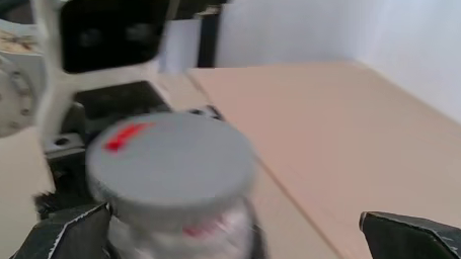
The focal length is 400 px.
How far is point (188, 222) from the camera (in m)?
0.11
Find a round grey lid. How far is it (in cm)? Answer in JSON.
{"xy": [170, 170], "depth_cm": 11.4}
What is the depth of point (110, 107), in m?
0.16
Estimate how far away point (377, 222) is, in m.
0.10
